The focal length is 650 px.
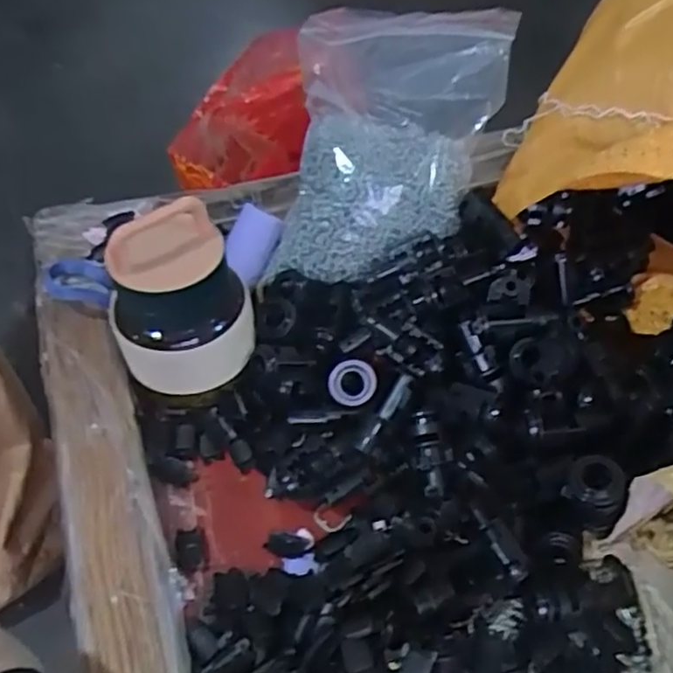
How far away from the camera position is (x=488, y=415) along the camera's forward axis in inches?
13.75

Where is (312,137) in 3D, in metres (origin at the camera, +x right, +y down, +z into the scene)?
(-0.015, -0.139, 0.453)

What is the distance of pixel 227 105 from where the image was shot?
76.7 centimetres

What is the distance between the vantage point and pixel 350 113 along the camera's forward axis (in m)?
0.441

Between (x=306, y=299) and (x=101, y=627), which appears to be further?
(x=306, y=299)

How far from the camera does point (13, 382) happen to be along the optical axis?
0.925 m

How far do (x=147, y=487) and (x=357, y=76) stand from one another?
0.288 meters

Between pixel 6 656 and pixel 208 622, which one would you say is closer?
pixel 6 656

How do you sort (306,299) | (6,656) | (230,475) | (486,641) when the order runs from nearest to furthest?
(6,656)
(486,641)
(230,475)
(306,299)

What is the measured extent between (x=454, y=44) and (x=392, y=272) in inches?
6.73

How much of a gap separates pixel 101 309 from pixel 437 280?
8.87 inches

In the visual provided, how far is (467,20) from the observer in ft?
1.407

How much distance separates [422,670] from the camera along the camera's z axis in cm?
29.6

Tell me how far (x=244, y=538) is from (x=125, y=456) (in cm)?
8.3

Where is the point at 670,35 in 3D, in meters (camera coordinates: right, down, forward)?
(0.214, -0.193, 0.388)

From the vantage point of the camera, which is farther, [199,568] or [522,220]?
[522,220]

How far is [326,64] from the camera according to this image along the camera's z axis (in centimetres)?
40.8

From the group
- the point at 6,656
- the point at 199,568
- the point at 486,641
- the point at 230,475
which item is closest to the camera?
the point at 6,656

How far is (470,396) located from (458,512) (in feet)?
0.216

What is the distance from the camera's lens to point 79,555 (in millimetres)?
357

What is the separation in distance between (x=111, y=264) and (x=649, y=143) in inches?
12.32

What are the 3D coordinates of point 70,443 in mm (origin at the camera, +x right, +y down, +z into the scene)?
(-151, 61, 398)

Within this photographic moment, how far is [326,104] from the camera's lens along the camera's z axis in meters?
0.440
